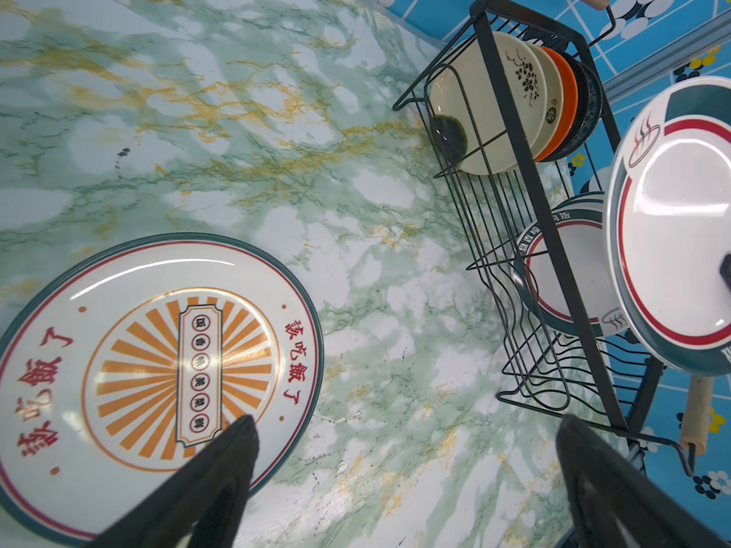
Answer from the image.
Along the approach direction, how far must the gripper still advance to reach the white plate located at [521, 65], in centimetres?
35.4 cm.
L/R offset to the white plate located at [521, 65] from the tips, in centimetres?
14.2 cm to the right.
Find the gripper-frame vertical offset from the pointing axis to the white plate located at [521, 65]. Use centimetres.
11.4 cm up.
